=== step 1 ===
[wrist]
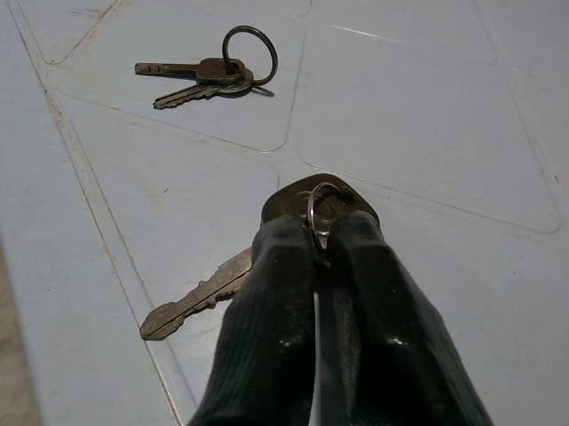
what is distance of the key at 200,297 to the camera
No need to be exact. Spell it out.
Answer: one hundred four millimetres
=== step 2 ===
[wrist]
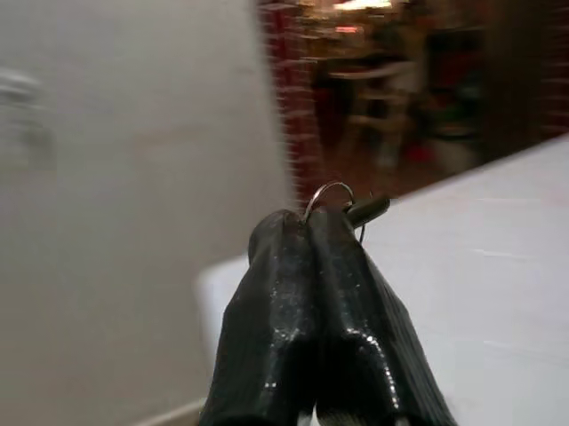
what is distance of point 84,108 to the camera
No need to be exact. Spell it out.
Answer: seven hundred seventy-five millimetres
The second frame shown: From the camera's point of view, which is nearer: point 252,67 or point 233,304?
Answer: point 233,304
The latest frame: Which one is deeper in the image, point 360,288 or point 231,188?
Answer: point 231,188
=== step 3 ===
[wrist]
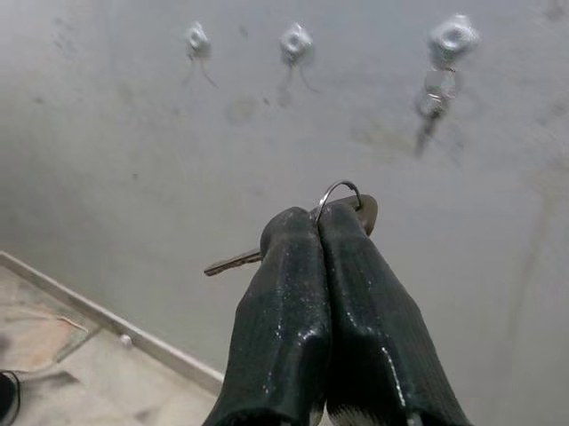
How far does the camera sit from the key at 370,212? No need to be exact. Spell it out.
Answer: one hundred fourteen millimetres
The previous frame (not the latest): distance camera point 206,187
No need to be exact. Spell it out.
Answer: eight hundred thirty-one millimetres
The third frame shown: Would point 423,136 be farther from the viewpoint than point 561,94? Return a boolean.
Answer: true
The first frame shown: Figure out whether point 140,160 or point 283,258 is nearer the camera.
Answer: point 283,258
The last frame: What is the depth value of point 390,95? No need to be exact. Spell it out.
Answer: five hundred forty millimetres
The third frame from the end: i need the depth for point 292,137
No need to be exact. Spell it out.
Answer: one hundred fifty millimetres
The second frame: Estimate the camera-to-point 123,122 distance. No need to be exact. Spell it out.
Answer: seven hundred eighty-one millimetres
